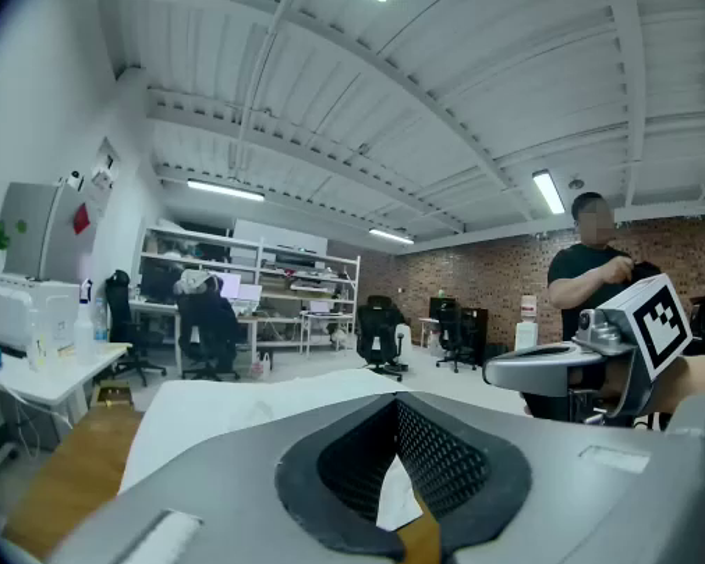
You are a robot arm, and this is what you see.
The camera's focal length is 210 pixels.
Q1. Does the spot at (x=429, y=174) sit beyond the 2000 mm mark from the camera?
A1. yes

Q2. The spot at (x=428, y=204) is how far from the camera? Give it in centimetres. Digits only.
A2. 349.2

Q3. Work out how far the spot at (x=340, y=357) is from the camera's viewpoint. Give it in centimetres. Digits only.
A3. 364.0

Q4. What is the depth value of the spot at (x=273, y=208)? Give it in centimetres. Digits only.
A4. 410.1

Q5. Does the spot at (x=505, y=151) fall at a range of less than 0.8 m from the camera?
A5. no

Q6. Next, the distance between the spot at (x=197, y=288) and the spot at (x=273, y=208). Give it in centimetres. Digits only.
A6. 279.9

